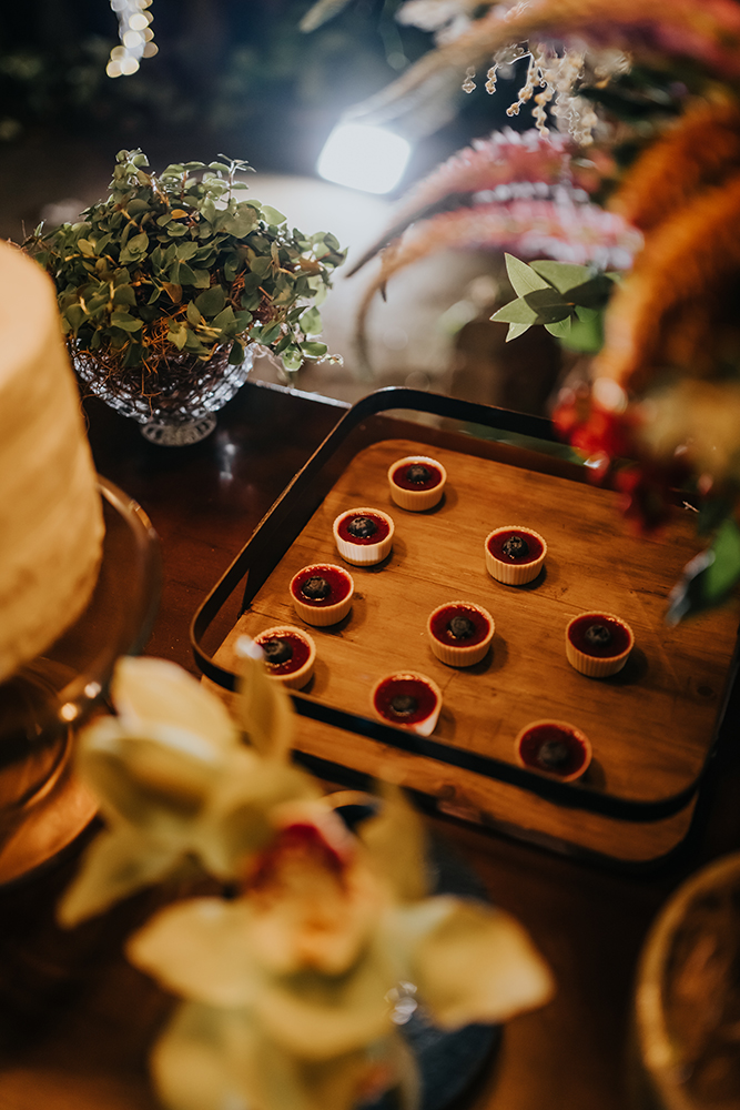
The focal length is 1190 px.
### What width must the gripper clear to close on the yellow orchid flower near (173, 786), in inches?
3.3 in.

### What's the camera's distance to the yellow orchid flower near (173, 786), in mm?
458 mm.

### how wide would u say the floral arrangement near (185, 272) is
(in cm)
20.5 cm.

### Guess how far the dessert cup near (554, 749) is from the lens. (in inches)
26.1 in.

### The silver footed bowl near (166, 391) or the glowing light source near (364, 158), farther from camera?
The glowing light source.

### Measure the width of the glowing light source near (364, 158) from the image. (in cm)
11.6 cm.

